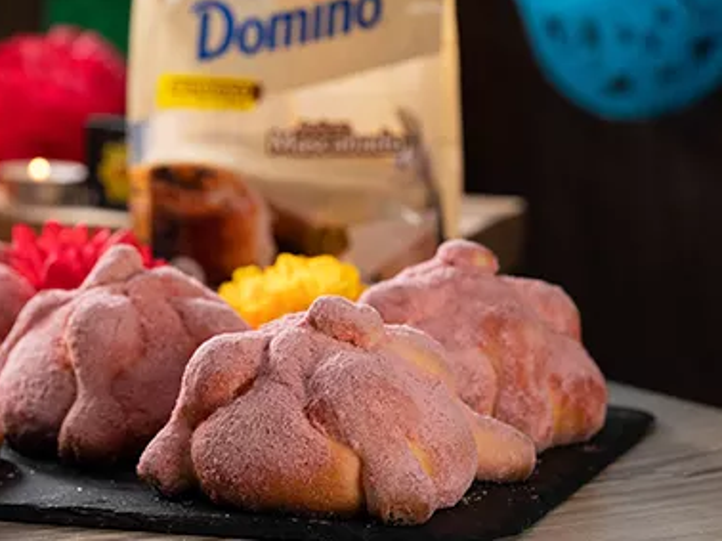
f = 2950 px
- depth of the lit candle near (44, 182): 132.2 cm
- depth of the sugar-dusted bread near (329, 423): 86.4 cm
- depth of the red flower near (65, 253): 100.9 cm
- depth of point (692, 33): 139.6 cm
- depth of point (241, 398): 87.5 cm
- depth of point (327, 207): 113.0 cm
